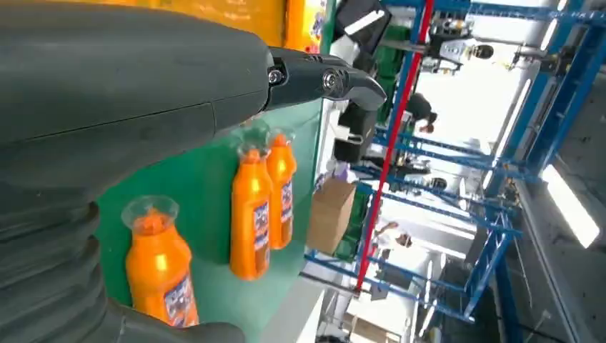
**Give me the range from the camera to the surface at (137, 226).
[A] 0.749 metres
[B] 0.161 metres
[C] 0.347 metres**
[C]

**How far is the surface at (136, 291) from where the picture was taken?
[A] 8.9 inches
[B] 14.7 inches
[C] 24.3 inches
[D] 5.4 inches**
[B]

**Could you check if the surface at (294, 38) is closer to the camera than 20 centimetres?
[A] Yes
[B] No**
[B]

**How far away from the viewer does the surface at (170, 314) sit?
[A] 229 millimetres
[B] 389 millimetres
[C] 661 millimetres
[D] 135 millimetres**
[B]

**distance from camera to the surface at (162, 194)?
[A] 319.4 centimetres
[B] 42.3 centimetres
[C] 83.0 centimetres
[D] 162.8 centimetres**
[B]

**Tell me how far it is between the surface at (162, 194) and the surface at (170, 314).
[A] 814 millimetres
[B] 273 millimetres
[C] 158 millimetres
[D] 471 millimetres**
[C]

